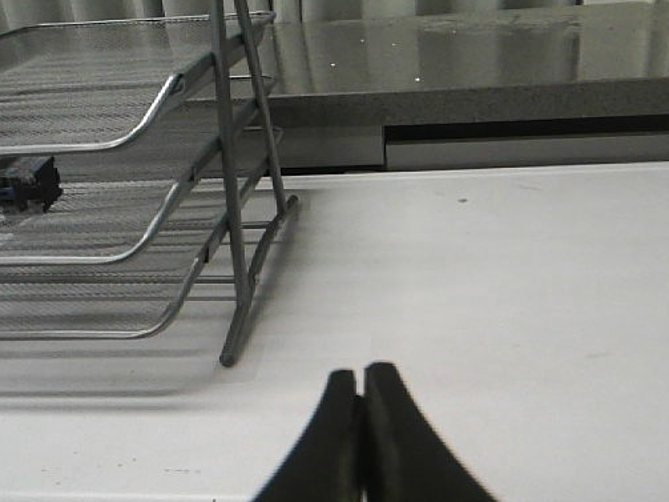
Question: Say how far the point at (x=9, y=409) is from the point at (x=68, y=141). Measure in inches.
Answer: 7.0 inches

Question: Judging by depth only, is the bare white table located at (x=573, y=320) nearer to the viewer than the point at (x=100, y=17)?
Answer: yes

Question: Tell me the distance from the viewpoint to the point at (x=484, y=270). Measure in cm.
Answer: 53.7 centimetres

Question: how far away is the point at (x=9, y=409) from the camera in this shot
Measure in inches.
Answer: 16.9 inches

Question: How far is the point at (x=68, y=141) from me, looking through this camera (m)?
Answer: 0.391 metres

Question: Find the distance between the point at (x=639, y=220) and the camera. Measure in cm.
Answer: 59.4 centimetres

